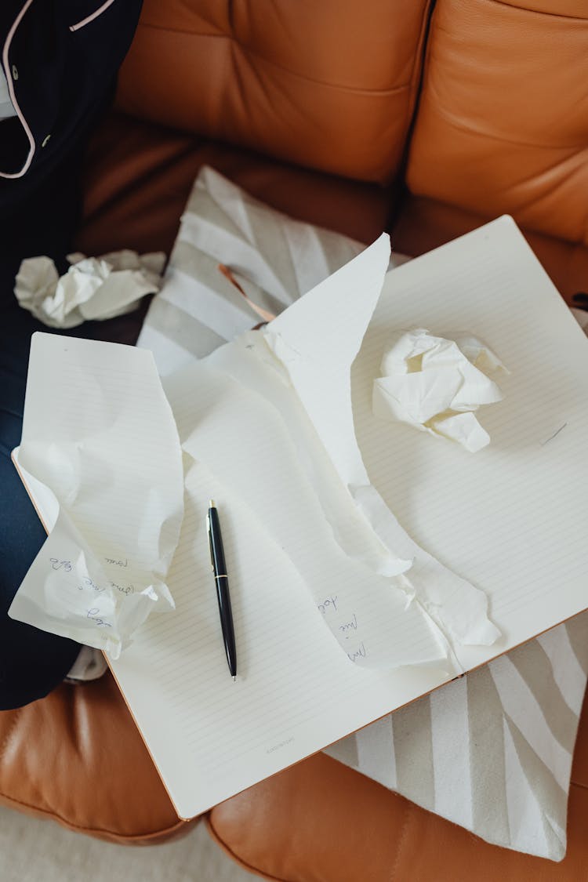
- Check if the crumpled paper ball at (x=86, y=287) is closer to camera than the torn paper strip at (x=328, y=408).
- No.
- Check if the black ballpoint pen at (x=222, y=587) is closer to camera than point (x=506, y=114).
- Yes.
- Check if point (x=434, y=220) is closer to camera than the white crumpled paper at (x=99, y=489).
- No.
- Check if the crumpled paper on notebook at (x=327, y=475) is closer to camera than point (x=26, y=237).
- Yes.
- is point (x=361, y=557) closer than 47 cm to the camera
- No.
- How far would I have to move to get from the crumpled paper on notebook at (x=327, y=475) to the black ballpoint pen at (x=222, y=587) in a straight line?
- Looks like 11.2 cm.
